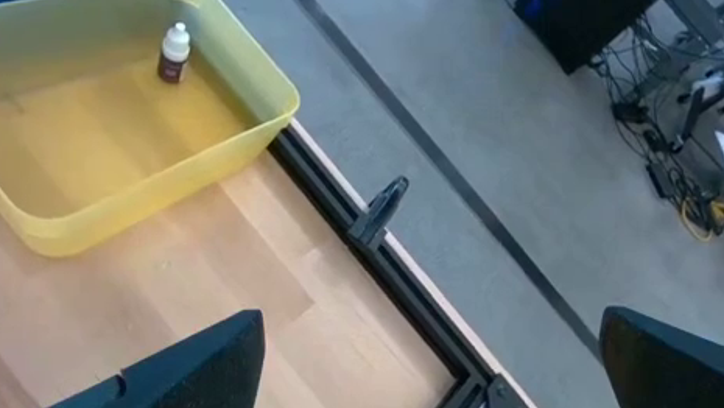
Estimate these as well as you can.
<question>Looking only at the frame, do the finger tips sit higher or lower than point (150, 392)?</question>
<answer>Higher</answer>
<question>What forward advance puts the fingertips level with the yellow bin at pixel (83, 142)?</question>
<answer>23 centimeters</answer>
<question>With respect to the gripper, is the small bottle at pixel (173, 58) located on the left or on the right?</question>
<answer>Left</answer>
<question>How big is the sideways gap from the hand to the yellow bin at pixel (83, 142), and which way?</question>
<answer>21 centimeters to the left</answer>
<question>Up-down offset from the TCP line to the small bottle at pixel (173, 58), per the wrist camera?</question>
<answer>6 centimeters up</answer>
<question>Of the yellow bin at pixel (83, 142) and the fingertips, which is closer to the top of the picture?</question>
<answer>The yellow bin at pixel (83, 142)</answer>
